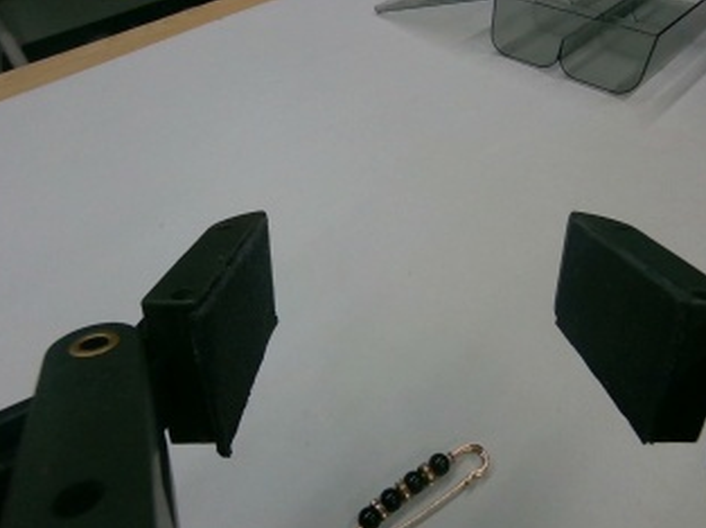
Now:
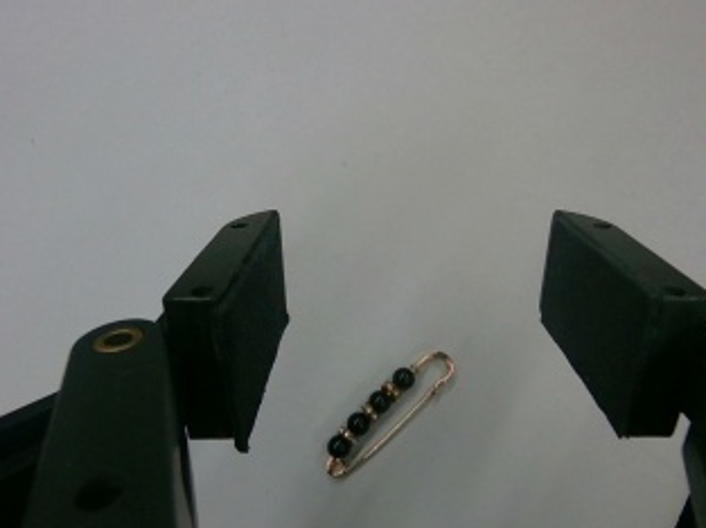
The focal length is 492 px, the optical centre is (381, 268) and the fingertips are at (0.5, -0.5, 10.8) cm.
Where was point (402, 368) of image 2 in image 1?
[438, 454]
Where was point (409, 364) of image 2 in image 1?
[445, 451]
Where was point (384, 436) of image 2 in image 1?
[415, 516]
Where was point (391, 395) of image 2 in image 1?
[426, 477]
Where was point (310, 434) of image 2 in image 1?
[342, 505]
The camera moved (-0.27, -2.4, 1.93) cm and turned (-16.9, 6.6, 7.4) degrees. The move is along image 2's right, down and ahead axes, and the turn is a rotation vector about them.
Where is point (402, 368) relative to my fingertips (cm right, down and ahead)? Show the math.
Match in image 1: (438, 454)
Lens distortion: small
Without the rotation = (438, 454) rotated by (16.9, -6.6, -7.4) degrees = (392, 296)
Shift in y = 296 - 368 = -72 px
Pixels from centre = 296 - 268 = 28 px
Depth = (focal length * move down - pixels from centre * move ahead) / shift = (492 * (-2.4) - 28 * 1.93) / (-72) = (-1180.8 - 54.04) / (-72) = -1234.84 / (-72) = 17.2 cm
Right of the camera = (x - centre x) * depth / focal length = (402 - 381) * 17.2 / 492 = 0.7 cm
Down from the camera = (y - centre y) * depth / focal length = (368 - 268) * 17.2 / 492 = 3.5 cm
From the fingertips = (right, down, depth) - fingertips = (0.7, 3.5, 17.2) - (0.5, -0.5, 10.8) = (0.2, 4.0, 6.4) cm
Between the fingers? no
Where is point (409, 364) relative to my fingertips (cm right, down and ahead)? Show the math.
Match in image 1: (445, 451)
Lens distortion: small
Without the rotation = (445, 451) rotated by (16.9, -6.6, -7.4) degrees = (398, 292)
Shift in y = 292 - 364 = -72 px
Pixels from centre = 292 - 268 = 24 px
Depth = (focal length * move down - pixels from centre * move ahead) / shift = (492 * (-2.4) - 24 * 1.93) / (-72) = (-1180.8 - 46.32) / (-72) = -1227.12 / (-72) = 17.0 cm
Right of the camera = (x - centre x) * depth / focal length = (409 - 381) * 17.0 / 492 = 1.0 cm
Down from the camera = (y - centre y) * depth / focal length = (364 - 268) * 17.0 / 492 = 3.3 cm
From the fingertips = (right, down, depth) - fingertips = (1.0, 3.3, 17.0) - (0.5, -0.5, 10.8) = (0.5, 3.8, 6.2) cm
Between the fingers? no
